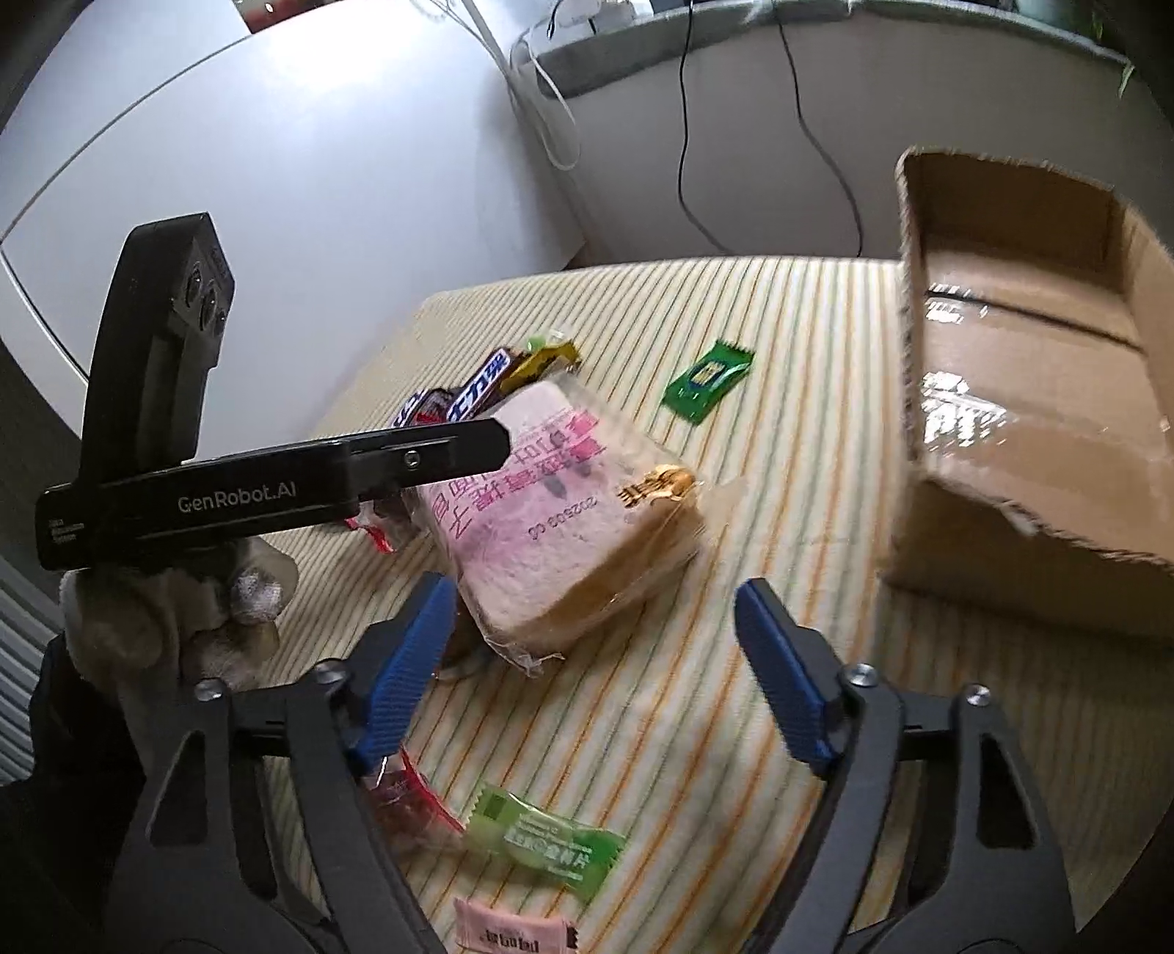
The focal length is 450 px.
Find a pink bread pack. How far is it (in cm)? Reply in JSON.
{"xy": [552, 541], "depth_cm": 15.2}
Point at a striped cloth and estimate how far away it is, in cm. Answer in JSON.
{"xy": [650, 737], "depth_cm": 13.3}
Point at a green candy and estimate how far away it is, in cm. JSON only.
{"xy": [723, 365], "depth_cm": 21.6}
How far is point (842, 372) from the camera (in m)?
0.190
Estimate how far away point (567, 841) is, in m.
0.114
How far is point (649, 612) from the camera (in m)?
0.162
